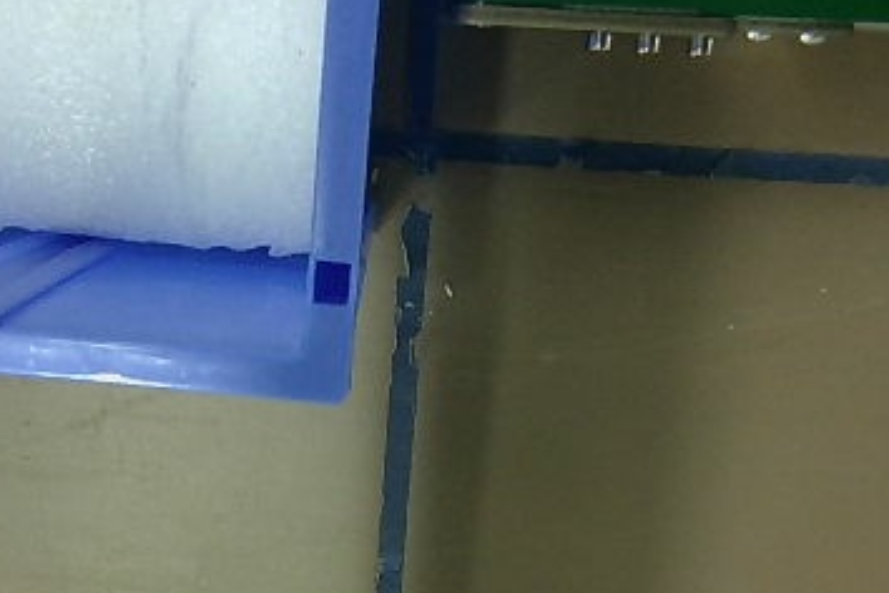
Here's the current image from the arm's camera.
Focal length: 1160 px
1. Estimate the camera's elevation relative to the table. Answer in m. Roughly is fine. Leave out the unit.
0.40
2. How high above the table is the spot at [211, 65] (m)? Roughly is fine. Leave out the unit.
0.02
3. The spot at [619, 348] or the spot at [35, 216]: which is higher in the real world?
spot at [35, 216]
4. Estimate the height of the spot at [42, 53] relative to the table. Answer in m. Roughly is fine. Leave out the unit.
0.02
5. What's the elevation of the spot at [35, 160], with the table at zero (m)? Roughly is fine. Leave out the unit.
0.02
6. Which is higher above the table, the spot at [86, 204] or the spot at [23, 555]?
spot at [86, 204]
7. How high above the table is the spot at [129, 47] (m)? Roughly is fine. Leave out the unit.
0.02
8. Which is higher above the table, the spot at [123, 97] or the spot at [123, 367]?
spot at [123, 367]
